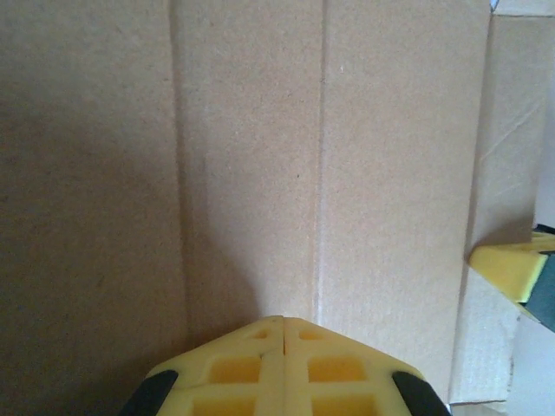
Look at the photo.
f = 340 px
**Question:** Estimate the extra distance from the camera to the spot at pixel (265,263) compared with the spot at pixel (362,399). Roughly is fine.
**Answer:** 4 centimetres

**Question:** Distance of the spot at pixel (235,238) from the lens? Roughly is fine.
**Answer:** 9 centimetres

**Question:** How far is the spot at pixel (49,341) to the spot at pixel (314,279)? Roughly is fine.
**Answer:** 7 centimetres

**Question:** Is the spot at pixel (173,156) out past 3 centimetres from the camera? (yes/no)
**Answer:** yes

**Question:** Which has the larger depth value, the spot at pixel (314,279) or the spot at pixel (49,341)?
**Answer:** the spot at pixel (314,279)

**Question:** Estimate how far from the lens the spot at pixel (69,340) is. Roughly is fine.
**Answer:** 8 centimetres

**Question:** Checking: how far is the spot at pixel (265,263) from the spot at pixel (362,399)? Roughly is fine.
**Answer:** 4 centimetres

